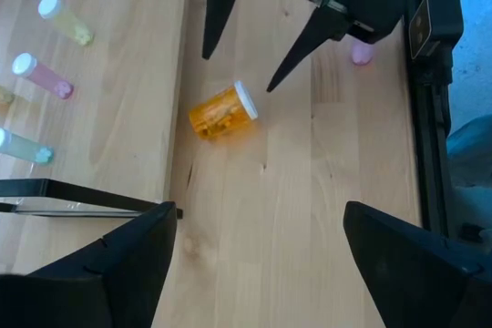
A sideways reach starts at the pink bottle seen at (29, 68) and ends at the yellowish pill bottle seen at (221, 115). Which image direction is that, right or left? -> Right.
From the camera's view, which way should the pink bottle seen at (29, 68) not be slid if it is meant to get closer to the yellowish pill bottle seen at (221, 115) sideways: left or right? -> Left.
